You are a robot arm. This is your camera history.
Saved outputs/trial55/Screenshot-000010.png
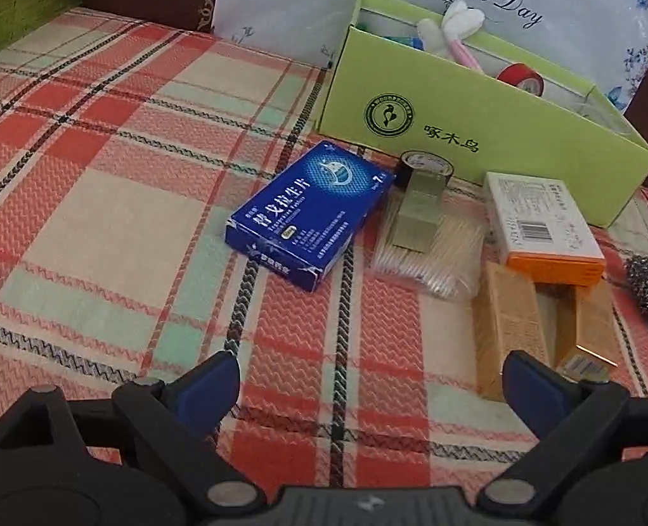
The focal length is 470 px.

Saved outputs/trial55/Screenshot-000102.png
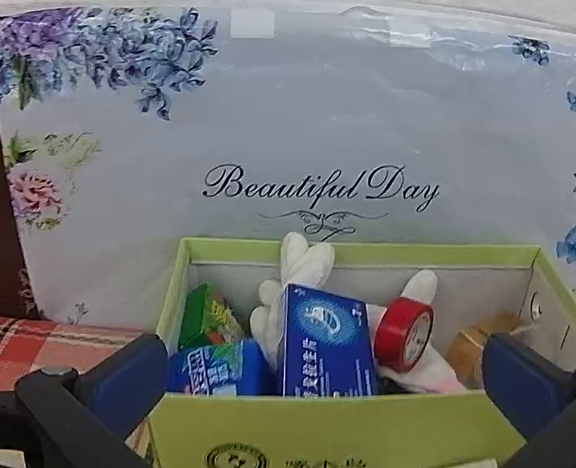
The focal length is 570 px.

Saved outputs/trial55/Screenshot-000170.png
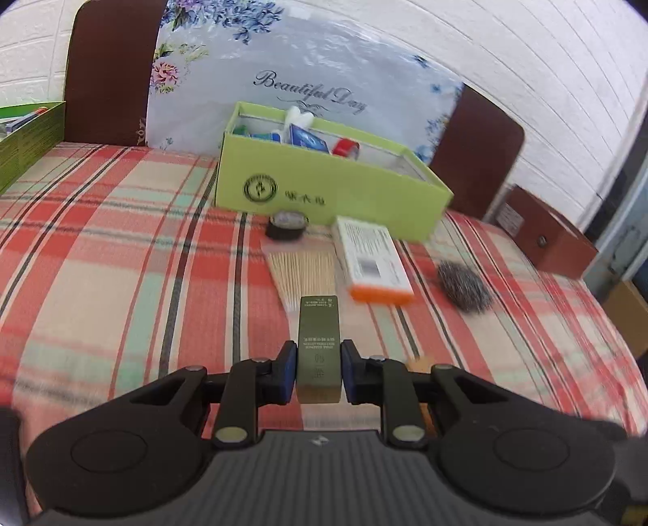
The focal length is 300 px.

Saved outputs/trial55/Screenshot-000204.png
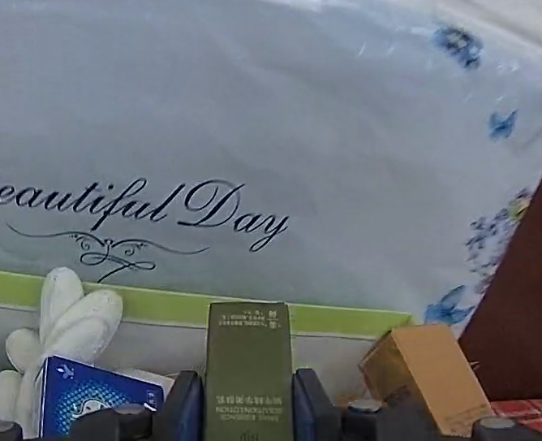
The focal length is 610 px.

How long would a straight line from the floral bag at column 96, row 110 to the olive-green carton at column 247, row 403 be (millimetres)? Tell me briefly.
Around 158 mm, point to point.

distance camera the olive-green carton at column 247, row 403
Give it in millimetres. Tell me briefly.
Approximately 137 mm.

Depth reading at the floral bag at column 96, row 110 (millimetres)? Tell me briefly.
Looks like 247 mm.

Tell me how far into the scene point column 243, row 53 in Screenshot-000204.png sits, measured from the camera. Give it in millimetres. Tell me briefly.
Somewhere near 253 mm.

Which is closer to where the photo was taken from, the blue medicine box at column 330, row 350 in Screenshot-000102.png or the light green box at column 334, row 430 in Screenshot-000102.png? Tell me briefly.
The light green box, I think.

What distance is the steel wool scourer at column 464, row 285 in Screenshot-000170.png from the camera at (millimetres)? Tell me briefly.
Approximately 312 mm.

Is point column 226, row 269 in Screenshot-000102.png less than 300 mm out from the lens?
no

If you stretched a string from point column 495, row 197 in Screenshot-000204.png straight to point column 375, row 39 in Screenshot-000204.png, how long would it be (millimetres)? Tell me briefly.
They're about 128 mm apart.

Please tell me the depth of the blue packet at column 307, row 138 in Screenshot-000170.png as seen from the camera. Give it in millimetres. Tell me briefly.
It's about 350 mm away.

